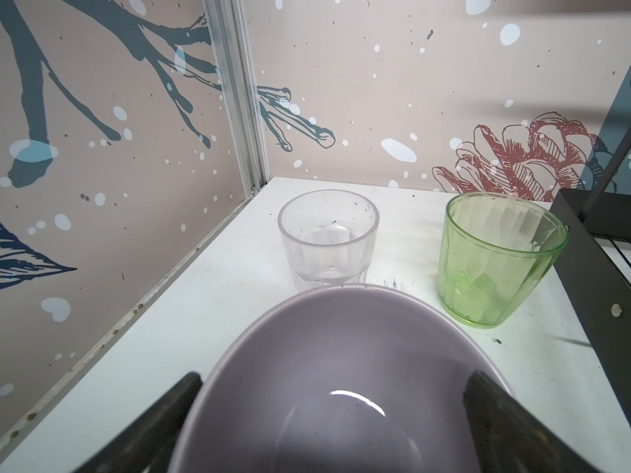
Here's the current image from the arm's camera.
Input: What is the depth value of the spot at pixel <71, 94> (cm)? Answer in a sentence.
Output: The distance from the camera to the spot at pixel <71, 94> is 25.3 centimetres.
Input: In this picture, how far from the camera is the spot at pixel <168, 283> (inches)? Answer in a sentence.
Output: The estimated depth of the spot at pixel <168, 283> from the camera is 13.9 inches.
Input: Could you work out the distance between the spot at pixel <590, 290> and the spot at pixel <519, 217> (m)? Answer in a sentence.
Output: The vector from the spot at pixel <590, 290> to the spot at pixel <519, 217> has a length of 0.073 metres.
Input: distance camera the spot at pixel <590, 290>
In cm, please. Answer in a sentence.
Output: Along the camera's viewing axis, the spot at pixel <590, 290> is 19.8 centimetres out.
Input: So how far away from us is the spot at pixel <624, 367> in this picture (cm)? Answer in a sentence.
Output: Measured from the camera, the spot at pixel <624, 367> is 16.2 centimetres away.
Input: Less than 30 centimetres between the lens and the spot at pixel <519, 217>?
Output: yes
